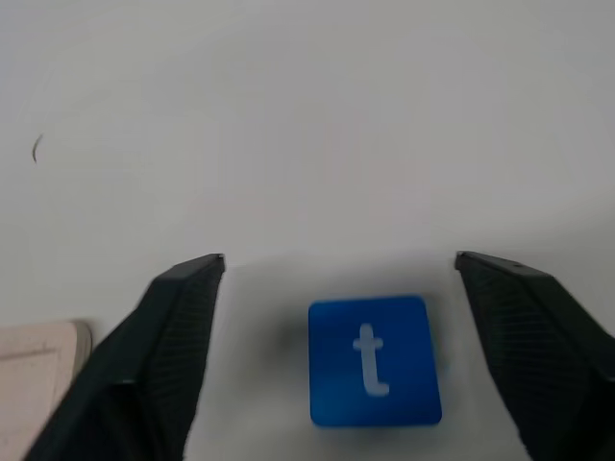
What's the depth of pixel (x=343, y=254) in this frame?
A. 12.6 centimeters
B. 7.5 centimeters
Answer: A
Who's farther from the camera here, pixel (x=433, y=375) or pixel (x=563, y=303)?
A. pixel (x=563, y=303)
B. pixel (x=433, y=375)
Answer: B
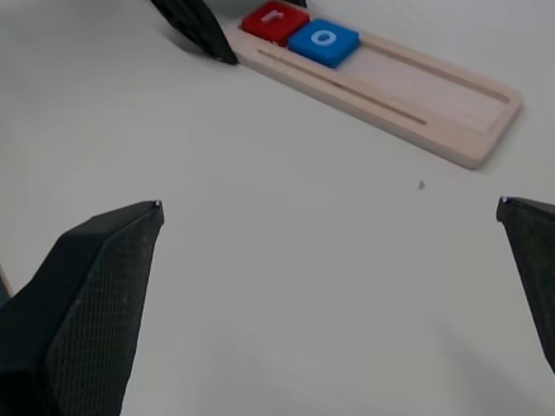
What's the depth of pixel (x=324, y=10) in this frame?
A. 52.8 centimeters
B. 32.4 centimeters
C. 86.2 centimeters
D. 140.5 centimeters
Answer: B
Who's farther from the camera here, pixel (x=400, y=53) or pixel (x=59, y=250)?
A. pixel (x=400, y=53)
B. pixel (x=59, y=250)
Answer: A
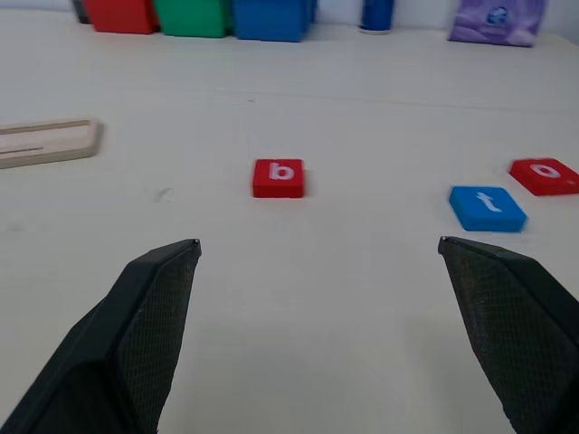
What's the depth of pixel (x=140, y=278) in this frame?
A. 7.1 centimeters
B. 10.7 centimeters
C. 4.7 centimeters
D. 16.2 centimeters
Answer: A
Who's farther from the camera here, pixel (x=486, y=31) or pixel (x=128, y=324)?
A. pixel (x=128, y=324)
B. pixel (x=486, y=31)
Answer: B
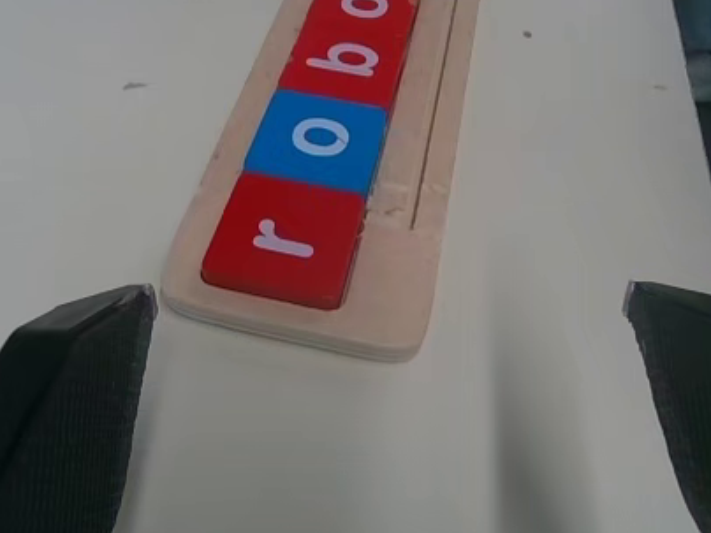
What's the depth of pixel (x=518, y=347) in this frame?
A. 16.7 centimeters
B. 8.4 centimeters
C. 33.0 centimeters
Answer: A
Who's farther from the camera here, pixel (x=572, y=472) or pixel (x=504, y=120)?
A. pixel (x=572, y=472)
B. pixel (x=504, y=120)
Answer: B
